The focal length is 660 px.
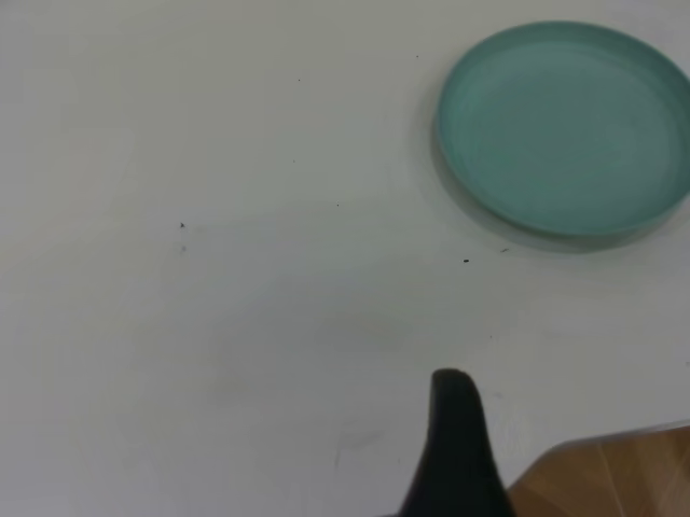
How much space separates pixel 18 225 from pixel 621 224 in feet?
1.46

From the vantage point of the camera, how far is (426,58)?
55.9 cm

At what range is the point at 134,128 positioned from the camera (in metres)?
0.54

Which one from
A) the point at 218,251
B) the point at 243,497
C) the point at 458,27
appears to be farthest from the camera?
the point at 458,27

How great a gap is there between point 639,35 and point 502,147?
0.17m

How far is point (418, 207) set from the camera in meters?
0.49

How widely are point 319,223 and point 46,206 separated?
21.2 centimetres

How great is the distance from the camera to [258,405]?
1.425 feet

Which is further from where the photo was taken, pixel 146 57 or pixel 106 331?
pixel 146 57

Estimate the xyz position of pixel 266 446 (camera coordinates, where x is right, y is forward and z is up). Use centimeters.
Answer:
(-5.5, 42.3, -11.5)

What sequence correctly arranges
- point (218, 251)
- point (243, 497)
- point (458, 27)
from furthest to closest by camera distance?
point (458, 27) > point (218, 251) > point (243, 497)

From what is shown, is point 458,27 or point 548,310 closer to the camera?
point 548,310

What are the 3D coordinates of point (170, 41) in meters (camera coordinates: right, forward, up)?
(-0.158, 0.582, 0.197)

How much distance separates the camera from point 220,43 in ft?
1.90

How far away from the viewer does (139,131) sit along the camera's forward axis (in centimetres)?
53.9

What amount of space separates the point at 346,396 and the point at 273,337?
0.07 m

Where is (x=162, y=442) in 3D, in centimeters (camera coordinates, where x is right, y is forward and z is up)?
(-12.2, 42.8, -11.3)

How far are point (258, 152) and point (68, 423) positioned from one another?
24.0 cm

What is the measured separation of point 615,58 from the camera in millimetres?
547

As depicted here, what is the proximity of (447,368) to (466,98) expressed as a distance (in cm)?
22.5

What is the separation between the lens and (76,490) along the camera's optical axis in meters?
0.42

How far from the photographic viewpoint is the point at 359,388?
436 mm

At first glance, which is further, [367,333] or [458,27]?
[458,27]
